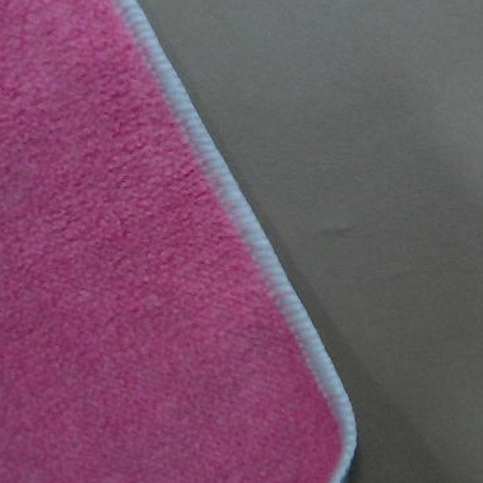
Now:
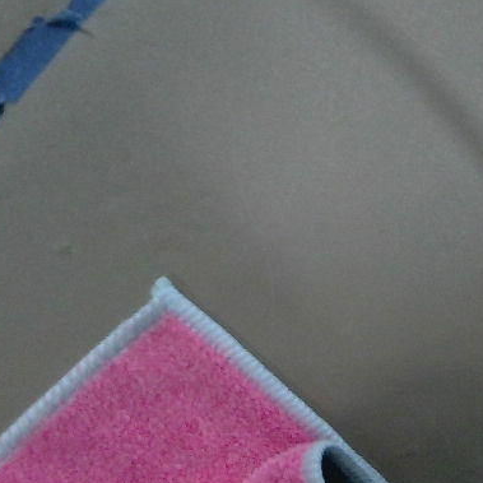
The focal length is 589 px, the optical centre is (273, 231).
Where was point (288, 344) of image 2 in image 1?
[237, 72]
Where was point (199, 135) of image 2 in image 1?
out of view
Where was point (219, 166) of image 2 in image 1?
out of view
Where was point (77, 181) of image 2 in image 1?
out of view
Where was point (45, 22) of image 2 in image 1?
out of view
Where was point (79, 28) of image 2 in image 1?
out of view
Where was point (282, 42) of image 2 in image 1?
out of view
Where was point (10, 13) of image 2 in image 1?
out of view
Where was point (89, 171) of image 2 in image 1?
out of view
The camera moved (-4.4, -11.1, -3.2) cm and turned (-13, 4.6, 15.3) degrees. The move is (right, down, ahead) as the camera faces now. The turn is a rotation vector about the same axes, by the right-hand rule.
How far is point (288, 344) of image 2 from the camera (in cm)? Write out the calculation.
Match in image 1: (237, 72)
Lens distortion: small
Corrected for the turn = (237, 72) rotated by (13, -4.6, -15.3) degrees = (120, -61)
Disparity in y = -61 - 344 = -405 px
Pixels from centre = -61 - 231 = -292 px
Depth = (focal length * move down - pixels from centre * move ahead) / disparity = (589 * (-11.1) - (-292) * (-3.2)) / (-405) = (-6537.9 - 934.4) / (-405) = -7472.3 / (-405) = 18.5 cm
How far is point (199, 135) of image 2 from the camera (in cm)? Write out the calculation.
Match in image 1: out of view, so can't triangulate
Depth by eye ~ 17.0 cm
